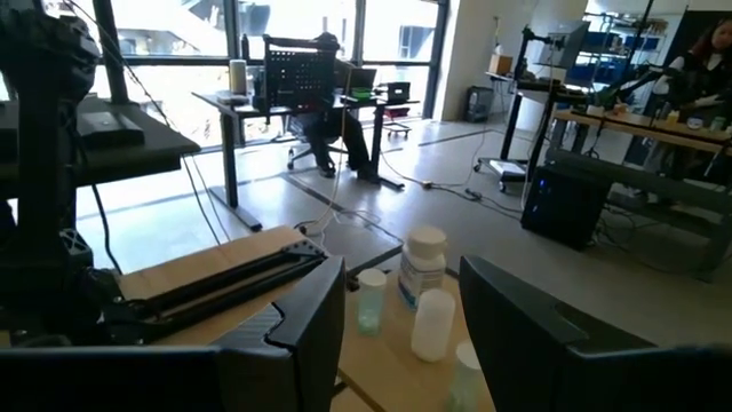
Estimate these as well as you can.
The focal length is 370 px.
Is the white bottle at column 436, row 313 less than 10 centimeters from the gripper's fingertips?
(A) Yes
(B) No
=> B
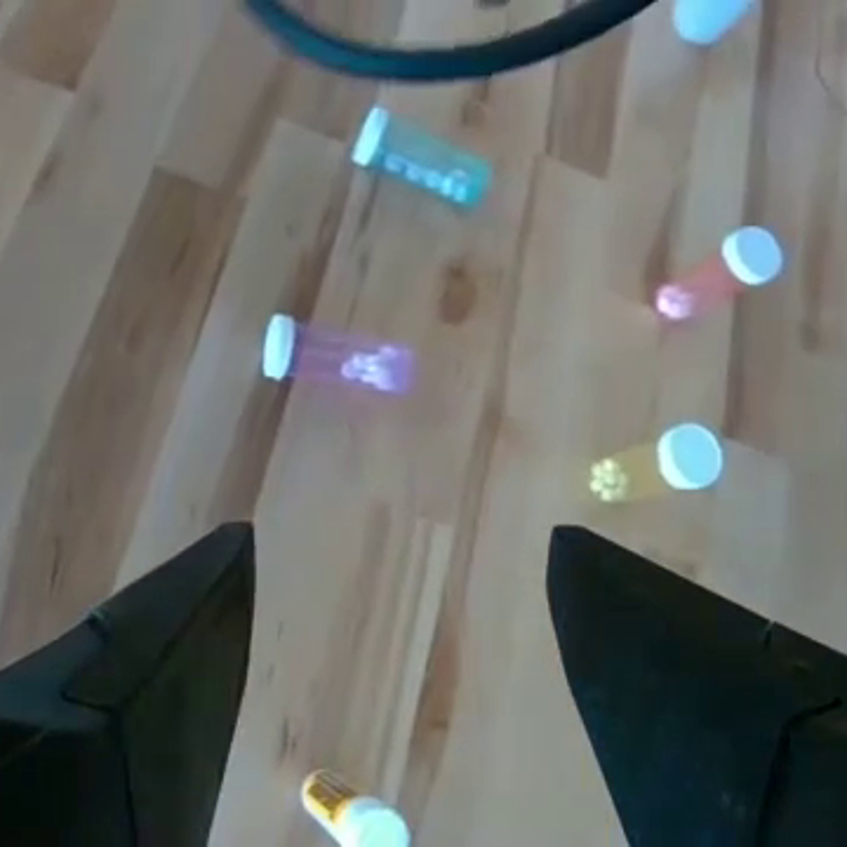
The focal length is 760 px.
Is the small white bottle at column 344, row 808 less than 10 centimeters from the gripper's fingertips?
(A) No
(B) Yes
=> A
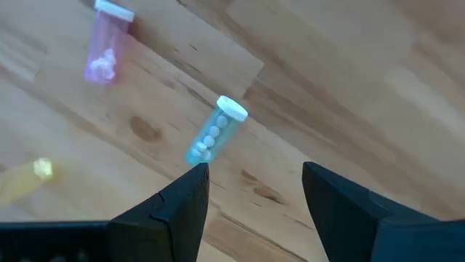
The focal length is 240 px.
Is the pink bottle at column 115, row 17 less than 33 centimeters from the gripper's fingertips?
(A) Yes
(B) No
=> A
